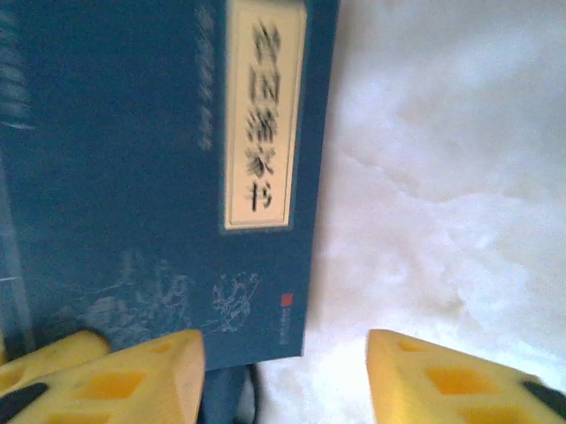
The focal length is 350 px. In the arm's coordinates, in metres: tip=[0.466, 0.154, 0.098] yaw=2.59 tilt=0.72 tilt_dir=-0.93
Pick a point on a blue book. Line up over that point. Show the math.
Blue book: pixel (133, 177)
Spot straight below the gripper: (403, 261)
Gap right in the image ~ -0.077 m
Gap up in the image ~ 0.041 m
Image right, in the arm's axes = (cos(yaw), sin(yaw)) = (cos(2.59), sin(2.59)) = (-0.852, 0.524)
Image up, in the arm's axes = (-sin(yaw), cos(yaw)) = (-0.524, -0.852)
Move = gap right * image right + gap up * image up = -0.077 * (-0.852, 0.524) + 0.041 * (-0.524, -0.852) = (0.044, -0.075) m
Goal = tip + move = (0.466, 0.154) + (0.044, -0.075) = (0.510, 0.079) m
Length of the move = sqrt(0.044**2 + (-0.075)**2) = 0.087 m
Lined up to begin with (within 0.02 m)? 0.087 >= 0.02, so no
